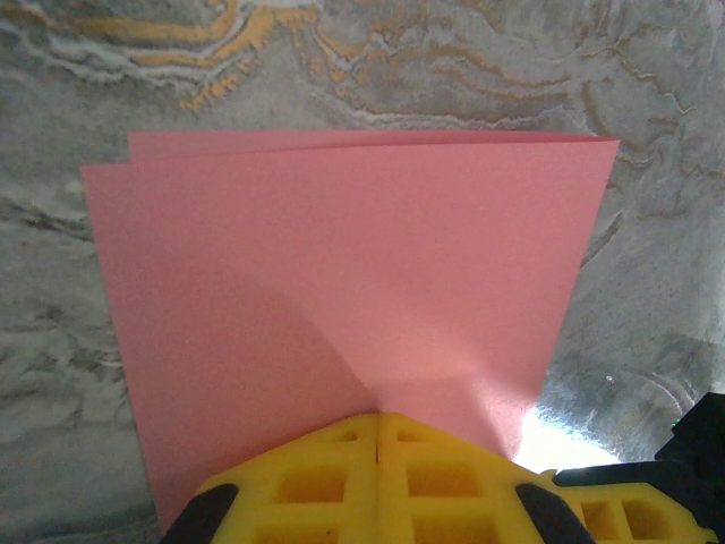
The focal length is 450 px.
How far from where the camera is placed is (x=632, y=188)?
13.4cm

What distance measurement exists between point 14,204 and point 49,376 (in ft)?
0.068

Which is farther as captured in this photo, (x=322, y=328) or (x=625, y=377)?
(x=625, y=377)

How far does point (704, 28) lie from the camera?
129mm

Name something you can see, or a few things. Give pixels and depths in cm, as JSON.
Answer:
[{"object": "broad two-layer rectangle", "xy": [340, 272], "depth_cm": 7.3}]

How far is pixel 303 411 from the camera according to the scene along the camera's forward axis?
0.079m

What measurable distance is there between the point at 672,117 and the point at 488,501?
133 millimetres

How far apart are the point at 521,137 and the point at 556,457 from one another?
5.19 inches

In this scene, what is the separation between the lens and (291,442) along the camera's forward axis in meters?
0.077

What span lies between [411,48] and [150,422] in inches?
2.67

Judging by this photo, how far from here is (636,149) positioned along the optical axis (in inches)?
4.99

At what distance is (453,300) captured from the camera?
3.68 inches

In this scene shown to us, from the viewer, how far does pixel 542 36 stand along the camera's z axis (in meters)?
0.087

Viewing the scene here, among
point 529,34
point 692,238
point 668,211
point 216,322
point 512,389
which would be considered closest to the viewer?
point 216,322

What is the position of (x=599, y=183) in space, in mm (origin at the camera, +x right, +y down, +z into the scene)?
(59, -23, 112)

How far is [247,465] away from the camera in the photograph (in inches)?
2.73

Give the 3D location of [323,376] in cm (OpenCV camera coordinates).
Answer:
(-0.8, 1.9, 7.9)

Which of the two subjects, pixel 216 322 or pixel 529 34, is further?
pixel 529 34
